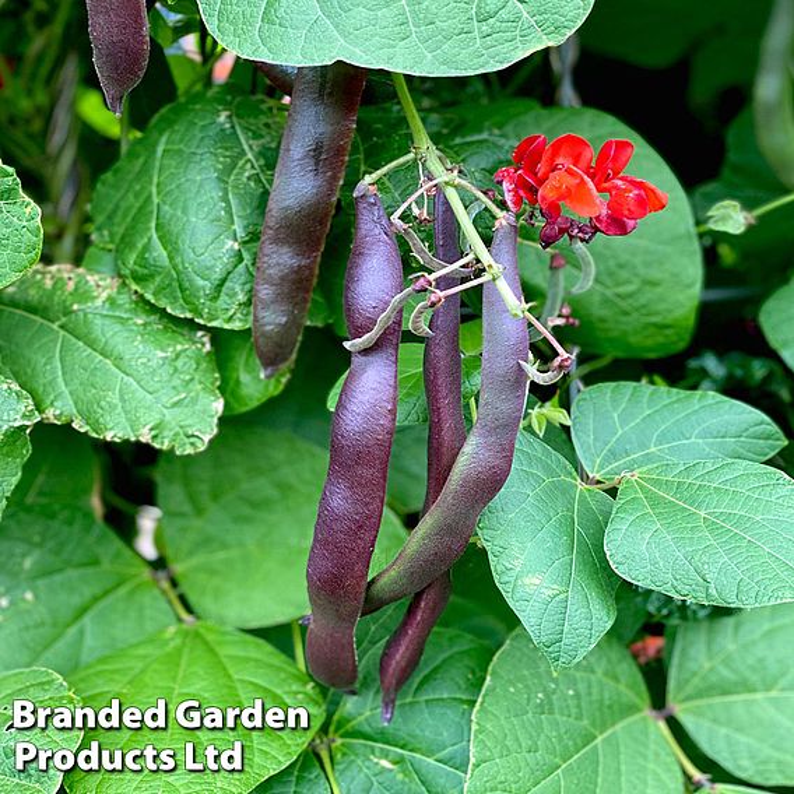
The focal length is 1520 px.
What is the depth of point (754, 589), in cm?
53.4
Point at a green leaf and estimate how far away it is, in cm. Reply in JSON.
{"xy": [208, 681], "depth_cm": 63.8}
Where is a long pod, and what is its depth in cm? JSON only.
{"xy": [439, 459], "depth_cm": 55.0}
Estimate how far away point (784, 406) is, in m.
0.775
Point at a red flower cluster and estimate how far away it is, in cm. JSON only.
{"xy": [579, 186], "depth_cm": 53.8}
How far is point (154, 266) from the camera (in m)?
0.640
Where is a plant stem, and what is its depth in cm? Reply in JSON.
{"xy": [453, 196], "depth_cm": 53.5}
